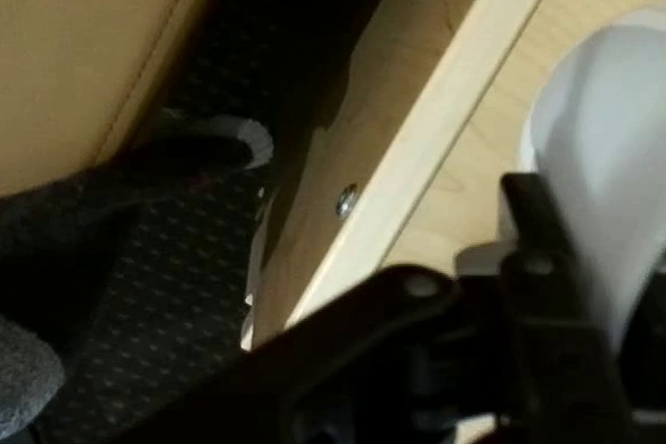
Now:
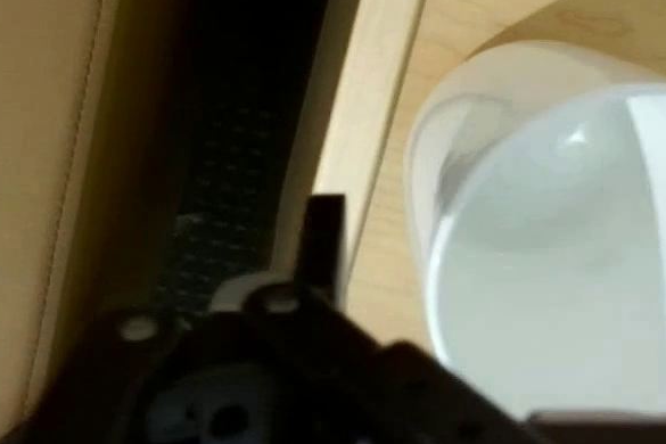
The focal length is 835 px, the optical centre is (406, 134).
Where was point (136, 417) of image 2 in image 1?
on the gripper
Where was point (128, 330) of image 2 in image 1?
on the gripper
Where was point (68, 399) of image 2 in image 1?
on the gripper
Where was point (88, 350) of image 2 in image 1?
on the gripper
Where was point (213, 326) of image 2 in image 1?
on the gripper
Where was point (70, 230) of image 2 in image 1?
out of view
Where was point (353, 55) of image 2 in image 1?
out of view
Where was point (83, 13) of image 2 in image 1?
out of view
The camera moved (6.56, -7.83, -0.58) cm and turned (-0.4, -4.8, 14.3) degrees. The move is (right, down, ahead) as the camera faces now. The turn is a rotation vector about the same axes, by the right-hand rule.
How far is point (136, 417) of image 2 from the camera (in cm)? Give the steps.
Same point in image 1: it moves with the camera, so can't triangulate
Depth by eye ≈ 9.4 cm
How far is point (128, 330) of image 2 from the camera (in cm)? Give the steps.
Same point in image 1: it moves with the camera, so can't triangulate
Depth by eye ≈ 10.8 cm
